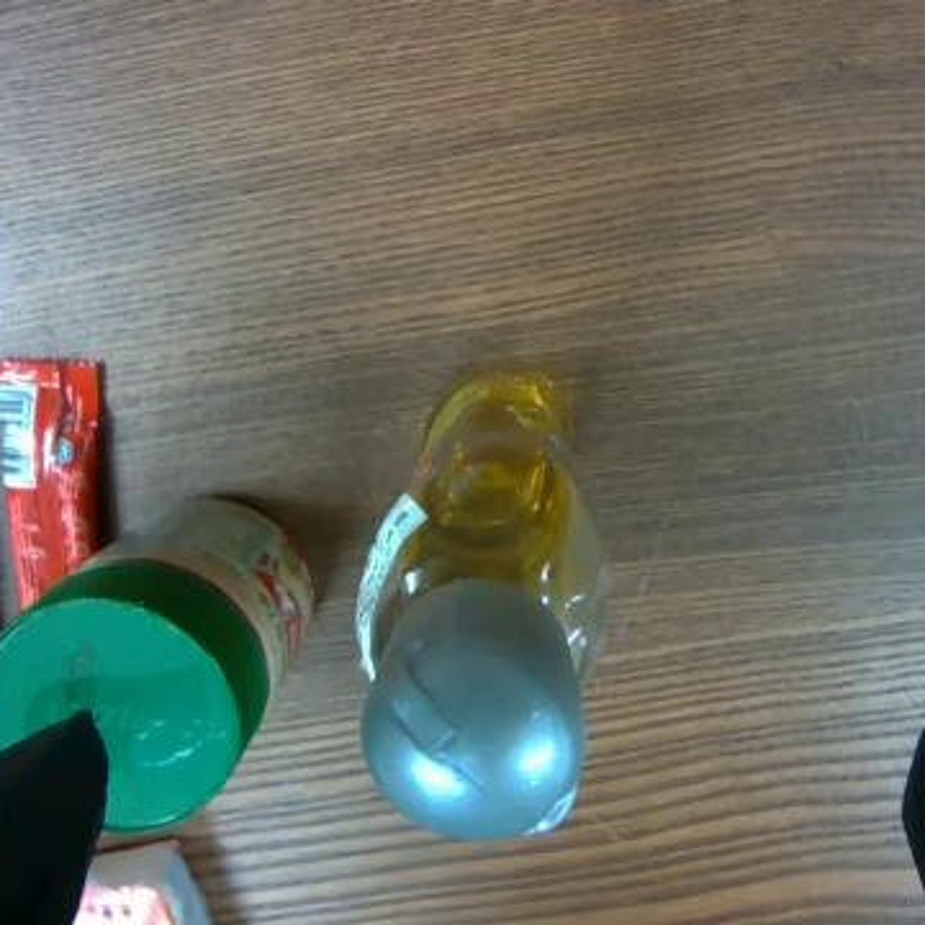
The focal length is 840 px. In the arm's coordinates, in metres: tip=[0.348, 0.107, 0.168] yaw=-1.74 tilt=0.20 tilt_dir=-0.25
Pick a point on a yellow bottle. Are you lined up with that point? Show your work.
Yellow bottle: at (492, 556)
Going straight down, the gripper lands at: (502, 703)
Offset right in the picture ≈ -0.001 m
Offset up in the picture ≈ 0.008 m
Picture right, in the arm's axes = (cos(yaw), sin(yaw)) = (cos(-1.74), sin(-1.74)) = (-0.168, -0.986)
Picture up, in the arm's axes = (-sin(yaw), cos(yaw)) = (0.986, -0.168)
Move = offset right × picture right + offset up × picture up = -0.001 × (-0.168, -0.986) + 0.008 × (0.986, -0.168) = (0.008, 0.000) m
New position = tip + move = (0.348, 0.107) + (0.008, 0.000) = (0.356, 0.107) m
Distance to move = √(0.008² + 0.000²) = 0.008 m
Lined up (within 0.02 m)? 0.008 < 0.02, so yes
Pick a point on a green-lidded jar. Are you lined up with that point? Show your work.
Green-lidded jar: at (132, 695)
Going straight down, the gripper lands at: (502, 703)
Offset right in the picture ≈ -0.090 m
Offset up in the picture ≈ -0.046 m
Picture right, in the arm's axes = (cos(yaw), sin(yaw)) = (cos(-1.74), sin(-1.74)) = (-0.168, -0.986)
Picture up, in the arm's axes = (-sin(yaw), cos(yaw)) = (0.986, -0.168)
Move = offset right × picture right + offset up × picture up = -0.090 × (-0.168, -0.986) + (-0.046) × (0.986, -0.168) = (-0.030, 0.096) m
New position = tip + move = (0.348, 0.107) + (-0.030, 0.096) = (0.318, 0.203) m
Distance to move = √((-0.030)² + 0.096²) = 0.101 m
Lined up (within 0.02 m)? 0.101 ≥ 0.02, so no
